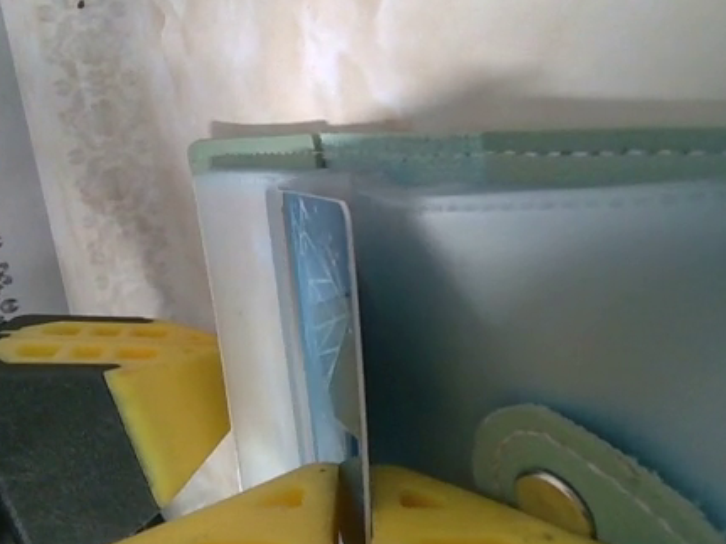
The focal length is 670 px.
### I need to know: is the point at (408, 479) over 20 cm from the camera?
no

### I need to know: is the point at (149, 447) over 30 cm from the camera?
no

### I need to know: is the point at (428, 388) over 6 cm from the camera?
yes

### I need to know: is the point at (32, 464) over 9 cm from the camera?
yes

